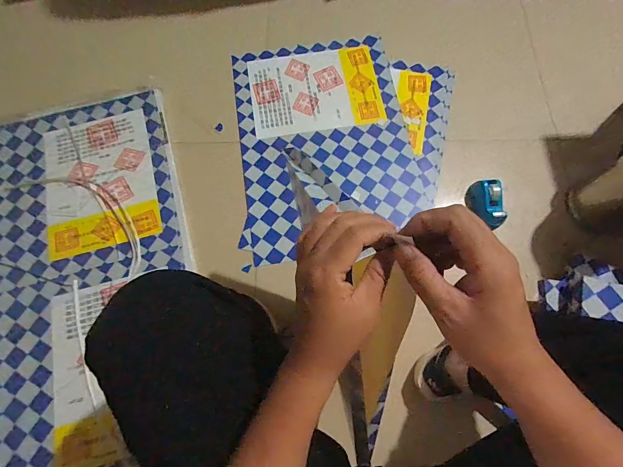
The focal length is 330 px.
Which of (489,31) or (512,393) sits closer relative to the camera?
(512,393)

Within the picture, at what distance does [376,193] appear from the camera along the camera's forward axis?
2.818ft

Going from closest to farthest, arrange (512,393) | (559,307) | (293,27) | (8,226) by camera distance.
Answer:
(512,393) → (559,307) → (8,226) → (293,27)

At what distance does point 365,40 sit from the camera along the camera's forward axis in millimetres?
1020

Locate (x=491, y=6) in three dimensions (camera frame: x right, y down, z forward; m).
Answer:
(0.582, -0.732, 1.071)

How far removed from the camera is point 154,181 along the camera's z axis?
2.780 feet

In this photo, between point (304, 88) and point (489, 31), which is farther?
point (489, 31)

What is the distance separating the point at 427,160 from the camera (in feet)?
2.909

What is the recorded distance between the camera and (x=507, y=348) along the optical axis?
230mm

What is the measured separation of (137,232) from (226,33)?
0.696 meters

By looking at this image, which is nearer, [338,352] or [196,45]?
[338,352]

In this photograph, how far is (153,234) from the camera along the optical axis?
806mm

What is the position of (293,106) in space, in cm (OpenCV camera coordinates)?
(-5.0, -36.1, 94.1)

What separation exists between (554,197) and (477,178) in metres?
0.206

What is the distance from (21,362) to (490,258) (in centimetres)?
93.9

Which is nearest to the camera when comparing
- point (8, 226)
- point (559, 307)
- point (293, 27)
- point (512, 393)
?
point (512, 393)

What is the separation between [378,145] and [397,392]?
61.2 cm

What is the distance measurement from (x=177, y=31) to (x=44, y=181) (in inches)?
24.45

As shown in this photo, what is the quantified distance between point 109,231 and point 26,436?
452 millimetres

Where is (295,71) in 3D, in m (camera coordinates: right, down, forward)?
(-0.047, -0.477, 0.977)

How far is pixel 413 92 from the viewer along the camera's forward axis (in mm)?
956

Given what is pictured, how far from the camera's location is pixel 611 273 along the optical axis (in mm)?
704

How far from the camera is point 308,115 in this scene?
0.928 metres
